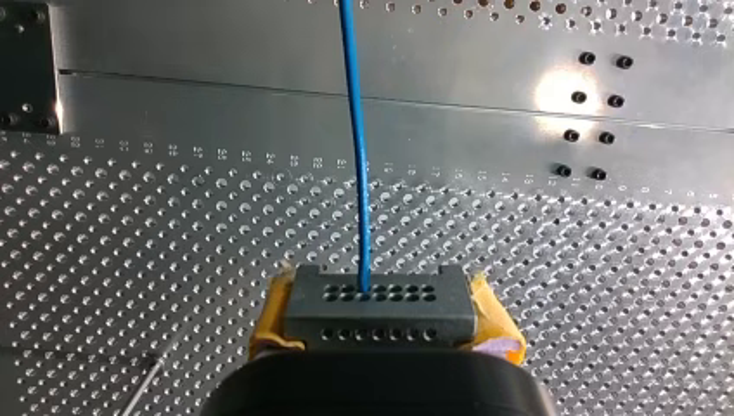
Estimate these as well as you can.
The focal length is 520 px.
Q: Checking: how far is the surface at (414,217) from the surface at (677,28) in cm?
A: Straight line: 25.2 centimeters.
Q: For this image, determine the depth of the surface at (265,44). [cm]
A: Looks like 40.8 centimeters.
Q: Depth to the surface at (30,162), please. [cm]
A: 43.6 centimeters or so.
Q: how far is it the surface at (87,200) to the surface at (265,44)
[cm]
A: It's about 20.3 centimeters.
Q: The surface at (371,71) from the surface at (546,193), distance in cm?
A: The distance is about 18.0 centimeters.
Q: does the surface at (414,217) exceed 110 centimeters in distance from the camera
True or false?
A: False
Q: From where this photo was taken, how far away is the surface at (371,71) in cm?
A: The camera is 41.5 centimeters from the surface at (371,71).
